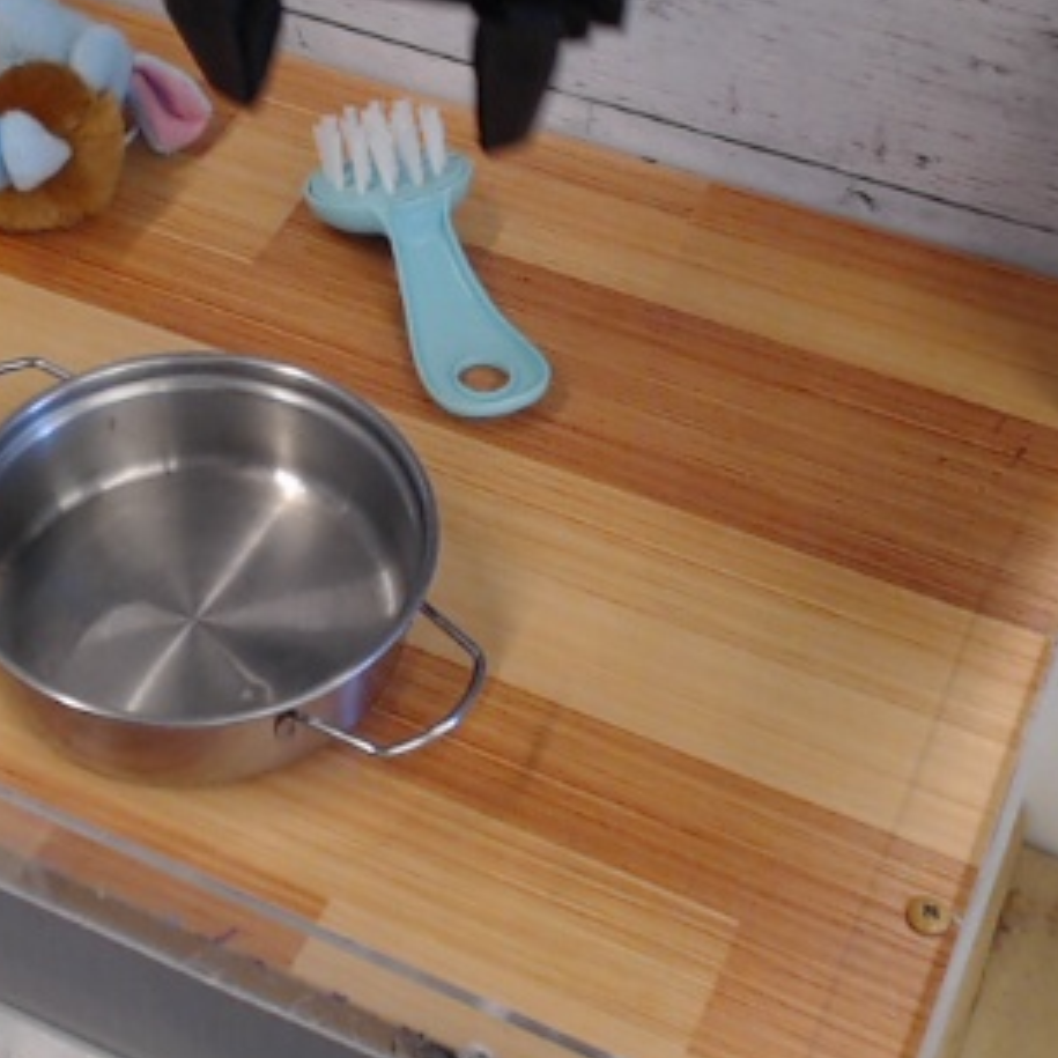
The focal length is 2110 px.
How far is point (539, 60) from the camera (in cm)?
40.6
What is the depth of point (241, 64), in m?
0.43
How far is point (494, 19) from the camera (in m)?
0.40
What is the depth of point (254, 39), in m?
0.44
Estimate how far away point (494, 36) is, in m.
0.40
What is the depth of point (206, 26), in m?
0.42
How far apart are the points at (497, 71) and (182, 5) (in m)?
0.06
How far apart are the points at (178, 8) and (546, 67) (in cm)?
7.4
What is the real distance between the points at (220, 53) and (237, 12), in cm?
1.1
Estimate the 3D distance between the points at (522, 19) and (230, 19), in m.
0.06
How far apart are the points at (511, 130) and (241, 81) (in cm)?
5.8
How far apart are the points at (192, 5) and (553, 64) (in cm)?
7.2
